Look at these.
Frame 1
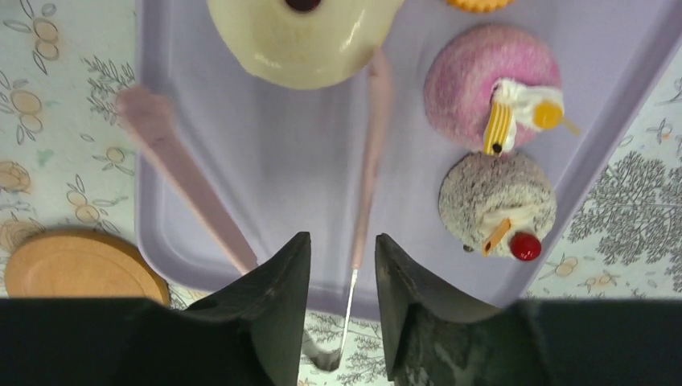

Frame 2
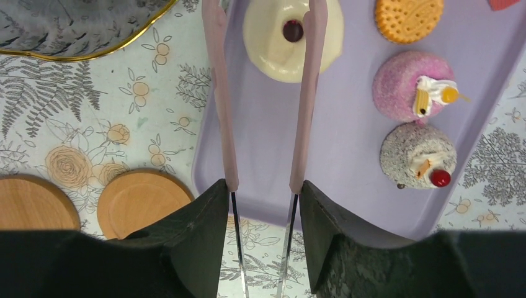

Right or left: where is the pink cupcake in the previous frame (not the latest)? Right
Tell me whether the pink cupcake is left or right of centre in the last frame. Right
